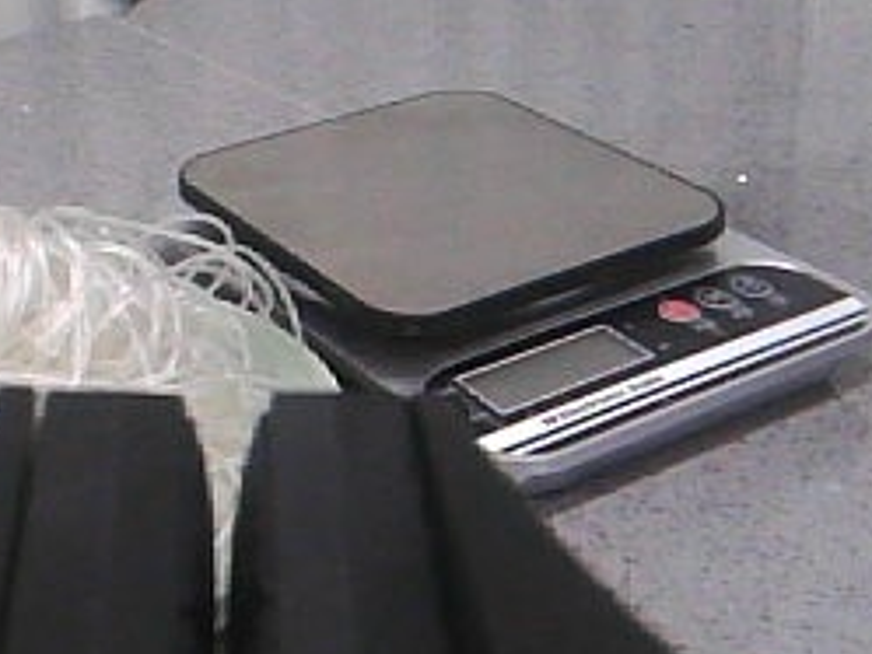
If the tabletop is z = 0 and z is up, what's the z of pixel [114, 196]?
0.0 in
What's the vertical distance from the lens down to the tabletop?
10.3 in
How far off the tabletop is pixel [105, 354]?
2.5 in
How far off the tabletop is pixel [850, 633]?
0.0 in
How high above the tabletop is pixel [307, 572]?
8.1 in
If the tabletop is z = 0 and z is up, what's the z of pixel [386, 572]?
8.0 in
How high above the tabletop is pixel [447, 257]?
1.5 in
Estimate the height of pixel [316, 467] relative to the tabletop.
8.0 in
